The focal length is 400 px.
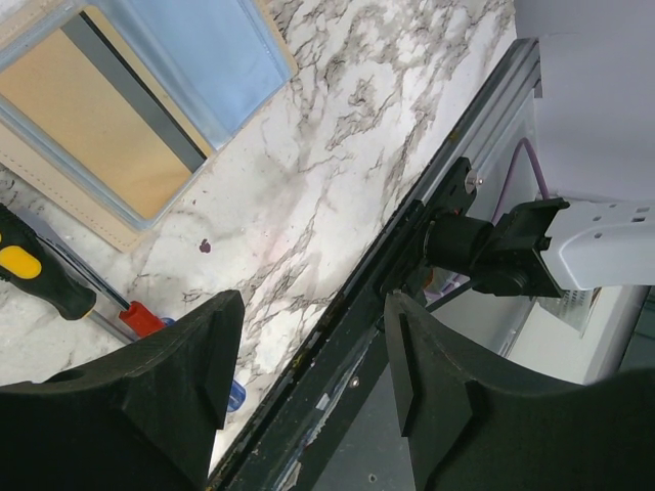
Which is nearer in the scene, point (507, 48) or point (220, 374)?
point (220, 374)

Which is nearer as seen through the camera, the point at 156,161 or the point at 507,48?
the point at 156,161

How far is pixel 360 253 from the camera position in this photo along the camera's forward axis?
38.1cm

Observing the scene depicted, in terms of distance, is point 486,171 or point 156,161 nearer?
point 156,161

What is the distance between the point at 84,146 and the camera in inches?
7.21

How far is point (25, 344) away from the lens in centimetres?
19.6

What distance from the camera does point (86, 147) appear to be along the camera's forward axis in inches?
7.24

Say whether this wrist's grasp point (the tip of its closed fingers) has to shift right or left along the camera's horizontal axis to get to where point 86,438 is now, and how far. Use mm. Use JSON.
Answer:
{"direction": "left", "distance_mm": 27}

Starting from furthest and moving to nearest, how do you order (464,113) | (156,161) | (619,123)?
(619,123) > (464,113) > (156,161)

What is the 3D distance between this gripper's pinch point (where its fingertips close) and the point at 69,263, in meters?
0.123

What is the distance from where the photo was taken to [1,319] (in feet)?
0.612

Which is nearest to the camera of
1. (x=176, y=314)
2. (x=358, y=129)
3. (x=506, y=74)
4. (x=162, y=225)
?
(x=162, y=225)

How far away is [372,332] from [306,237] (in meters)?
0.162

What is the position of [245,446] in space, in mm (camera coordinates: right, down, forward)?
(-73, 167, 339)

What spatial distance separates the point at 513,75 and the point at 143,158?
488 millimetres

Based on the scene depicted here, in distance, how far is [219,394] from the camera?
0.117m

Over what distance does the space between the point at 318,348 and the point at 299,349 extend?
0.091 ft

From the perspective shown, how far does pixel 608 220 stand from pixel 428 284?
0.732 feet

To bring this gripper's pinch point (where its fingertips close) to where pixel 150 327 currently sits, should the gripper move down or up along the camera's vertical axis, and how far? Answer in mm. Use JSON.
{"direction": "down", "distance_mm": 24}

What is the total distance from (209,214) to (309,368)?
190 millimetres

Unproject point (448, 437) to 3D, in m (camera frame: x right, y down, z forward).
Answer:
(0.021, 0.033, 0.071)

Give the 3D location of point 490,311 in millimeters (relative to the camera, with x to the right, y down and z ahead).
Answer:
(282, 108, 706)

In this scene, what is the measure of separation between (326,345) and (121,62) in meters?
0.283

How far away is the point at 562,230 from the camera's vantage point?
12.73 inches

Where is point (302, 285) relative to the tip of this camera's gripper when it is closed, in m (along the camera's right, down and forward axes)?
(-0.017, 0.011, 0.185)

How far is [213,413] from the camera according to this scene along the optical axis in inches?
4.35

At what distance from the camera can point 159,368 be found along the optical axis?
0.078m
